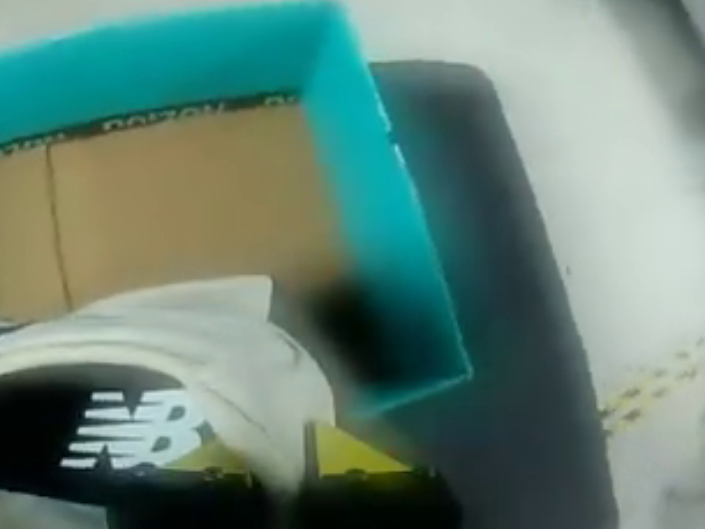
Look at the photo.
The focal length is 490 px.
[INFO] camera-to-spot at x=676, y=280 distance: 1.62 metres
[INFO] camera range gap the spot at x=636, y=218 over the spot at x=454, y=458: 1.17 metres
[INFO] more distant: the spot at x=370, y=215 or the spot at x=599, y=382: the spot at x=599, y=382
